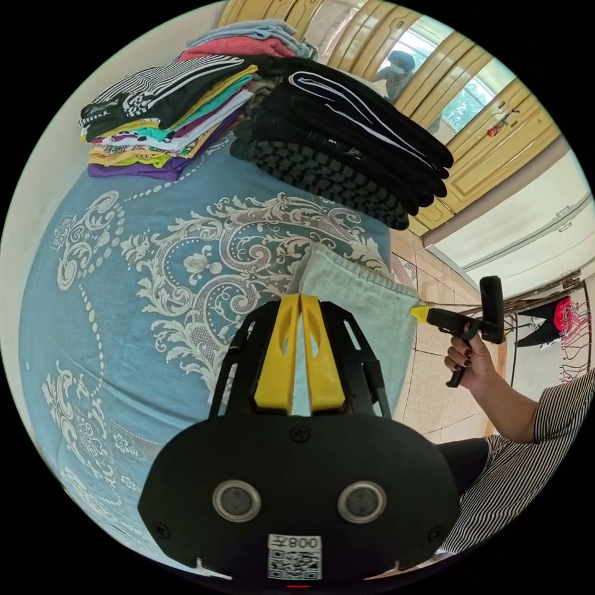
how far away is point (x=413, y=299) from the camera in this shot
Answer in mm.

Roughly 267 millimetres.

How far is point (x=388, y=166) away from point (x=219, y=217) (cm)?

Just about 26.8 centimetres.

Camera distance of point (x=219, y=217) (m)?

The camera is 0.220 metres from point (x=219, y=217).

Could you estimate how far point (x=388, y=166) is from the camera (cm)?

The depth is 19.7 centimetres.

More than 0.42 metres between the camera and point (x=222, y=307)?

No

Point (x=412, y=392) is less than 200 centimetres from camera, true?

Yes

